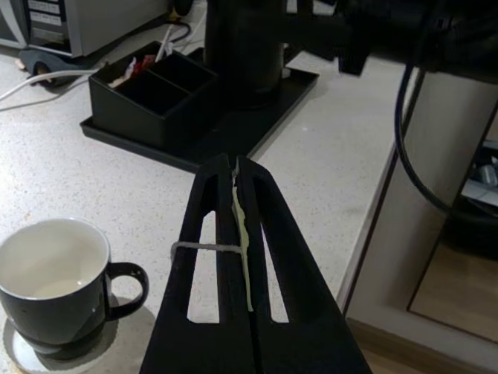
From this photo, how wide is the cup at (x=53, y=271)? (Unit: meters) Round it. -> about 0.10 meters
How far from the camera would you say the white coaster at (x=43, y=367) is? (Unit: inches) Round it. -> about 16 inches
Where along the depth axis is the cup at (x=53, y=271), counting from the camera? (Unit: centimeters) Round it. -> about 40 centimeters
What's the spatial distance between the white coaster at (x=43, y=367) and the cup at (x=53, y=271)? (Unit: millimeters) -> about 83 millimeters
